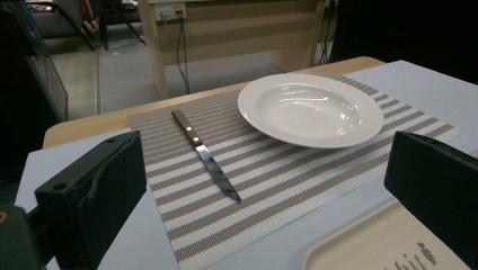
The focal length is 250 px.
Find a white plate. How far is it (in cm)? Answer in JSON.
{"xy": [312, 111], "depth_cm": 40.6}
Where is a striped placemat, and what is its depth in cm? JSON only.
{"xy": [288, 177], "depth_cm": 29.7}
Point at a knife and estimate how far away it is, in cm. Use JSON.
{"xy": [220, 177], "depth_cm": 29.2}
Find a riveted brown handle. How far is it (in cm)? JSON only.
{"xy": [188, 129], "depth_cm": 35.6}
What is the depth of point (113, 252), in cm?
21.9
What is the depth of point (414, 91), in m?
0.488
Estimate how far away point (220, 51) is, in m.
1.631
